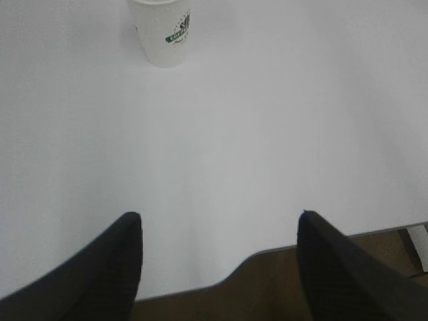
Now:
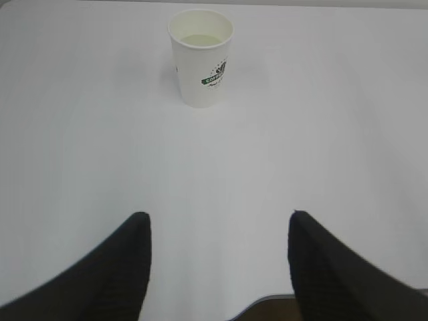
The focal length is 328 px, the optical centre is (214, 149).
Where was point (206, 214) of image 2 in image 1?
[189, 181]
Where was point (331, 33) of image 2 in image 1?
out of view
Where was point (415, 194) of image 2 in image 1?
[393, 133]
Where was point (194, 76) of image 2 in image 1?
[157, 35]
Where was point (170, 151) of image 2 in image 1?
[143, 120]
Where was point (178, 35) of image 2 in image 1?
out of view
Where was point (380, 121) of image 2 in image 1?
[355, 59]
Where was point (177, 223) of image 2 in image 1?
[162, 194]
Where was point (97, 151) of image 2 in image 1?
[66, 129]
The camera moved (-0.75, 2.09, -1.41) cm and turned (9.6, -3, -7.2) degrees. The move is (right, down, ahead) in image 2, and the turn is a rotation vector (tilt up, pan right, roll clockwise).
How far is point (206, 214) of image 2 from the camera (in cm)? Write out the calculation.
In image 1: (189, 181)
Lens distortion: small
Without the rotation = (189, 181) rotated by (-9.6, 3, 7.2) degrees = (198, 235)
Parallax in y = 235 − 214 = 21 px
Pixels from centre = 235 − 149 = 86 px
Depth = (focal length × move down − pixels from centre × move ahead) ÷ parallax = (328 × 2.09 − 86 × (-1.41)) ÷ 21 = (685.52 − (-121.26)) ÷ 21 = 806.78 ÷ 21 = 38.4 cm
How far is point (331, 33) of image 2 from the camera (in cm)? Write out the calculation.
In image 1: out of view, so can't triangulate
Depth by eye ≈ 62.2 cm
